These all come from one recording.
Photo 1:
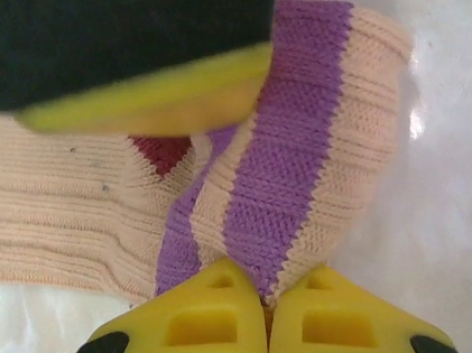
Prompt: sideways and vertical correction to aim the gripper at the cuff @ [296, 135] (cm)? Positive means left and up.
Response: -0.5, 3.6

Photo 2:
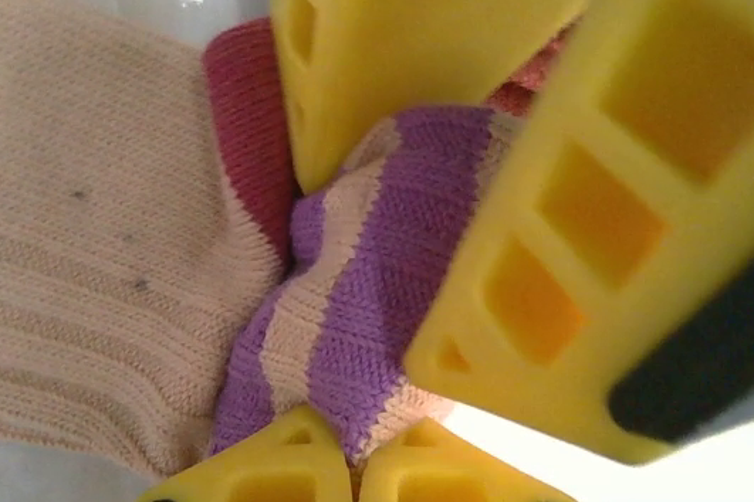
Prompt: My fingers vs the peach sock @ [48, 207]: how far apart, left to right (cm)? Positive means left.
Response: 5.5

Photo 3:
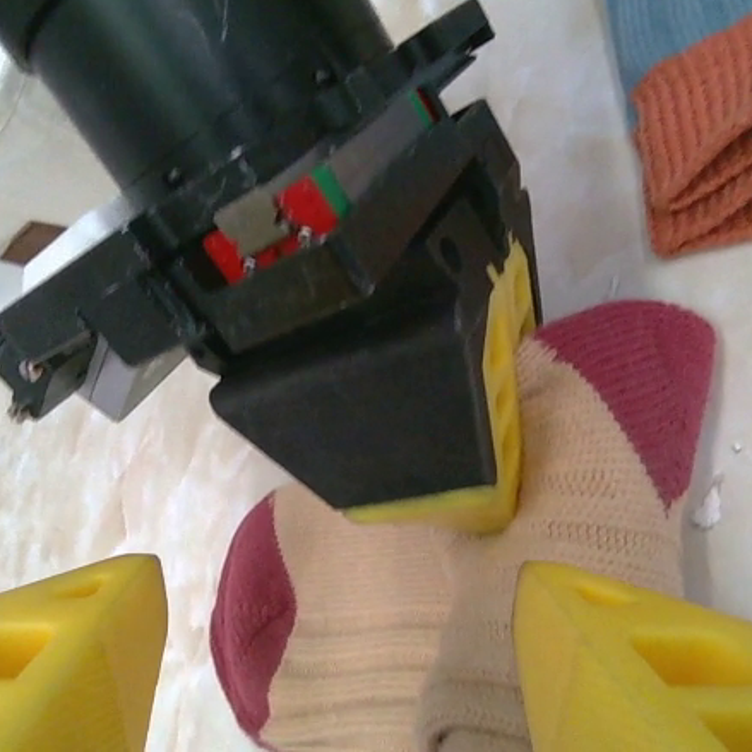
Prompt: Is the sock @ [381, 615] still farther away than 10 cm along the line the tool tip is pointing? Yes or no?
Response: No

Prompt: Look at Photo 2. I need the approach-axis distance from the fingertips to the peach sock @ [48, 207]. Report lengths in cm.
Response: 2.2

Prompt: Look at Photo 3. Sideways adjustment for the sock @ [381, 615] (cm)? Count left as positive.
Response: -1.1

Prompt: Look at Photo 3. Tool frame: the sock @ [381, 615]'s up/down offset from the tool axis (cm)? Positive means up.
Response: -7.2

